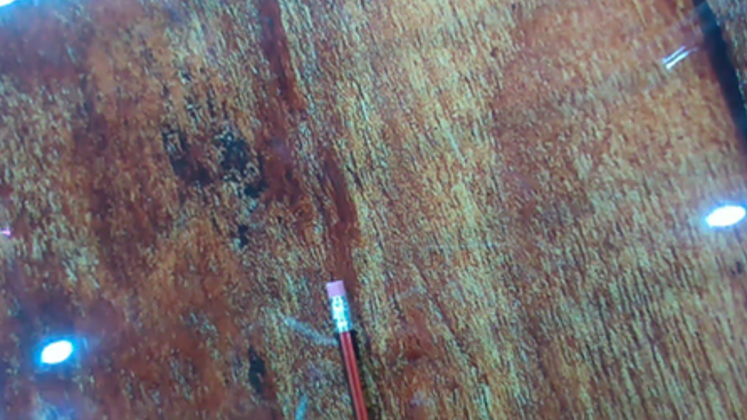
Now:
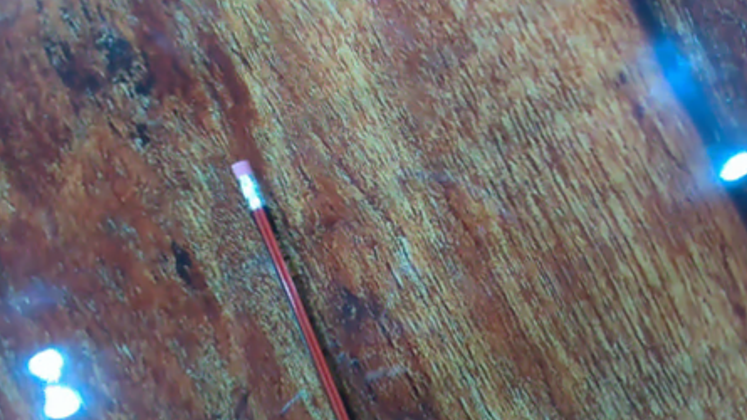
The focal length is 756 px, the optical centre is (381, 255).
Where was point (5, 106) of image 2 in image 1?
[111, 183]
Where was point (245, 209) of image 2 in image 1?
[331, 327]
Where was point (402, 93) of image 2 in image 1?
[510, 240]
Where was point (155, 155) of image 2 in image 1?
[250, 258]
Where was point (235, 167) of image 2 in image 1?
[330, 286]
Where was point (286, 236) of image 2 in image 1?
[366, 362]
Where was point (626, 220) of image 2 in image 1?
[721, 413]
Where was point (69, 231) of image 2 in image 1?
[149, 317]
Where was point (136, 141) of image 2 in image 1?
[235, 241]
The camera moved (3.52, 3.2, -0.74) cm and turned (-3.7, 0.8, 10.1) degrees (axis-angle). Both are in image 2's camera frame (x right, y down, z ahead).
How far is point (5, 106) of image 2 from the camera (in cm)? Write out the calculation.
Match in image 1: (111, 183)
Lens distortion: small
With the camera's turn undone = (111, 183) rotated by (3.7, -0.8, -10.1) degrees = (84, 183)
Parallax in x = 84 - 5 = 79 px
Pixels from centre = 84 - 381 = -297 px
Depth = (focal length * move right - pixels from centre * move ahead) / parallax = (756 * 3.52 - (-297) * (-0.74)) / 79 = (2661.12 - 219.78) / 79 = 2441.34 / 79 = 30.9 cm
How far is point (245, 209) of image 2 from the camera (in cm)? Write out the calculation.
Match in image 1: (331, 327)
Lens distortion: small
With the camera's turn undone = (331, 327) rotated by (3.7, -0.8, -10.1) degrees = (330, 287)
Parallax in x = 330 - 245 = 85 px
Pixels from centre = 330 - 381 = -51 px
Depth = (focal length * move right - pixels from centre * move ahead) / parallax = (756 * 3.52 - (-51) * (-0.74)) / 85 = (2661.12 - 37.74) / 85 = 2623.38 / 85 = 30.9 cm
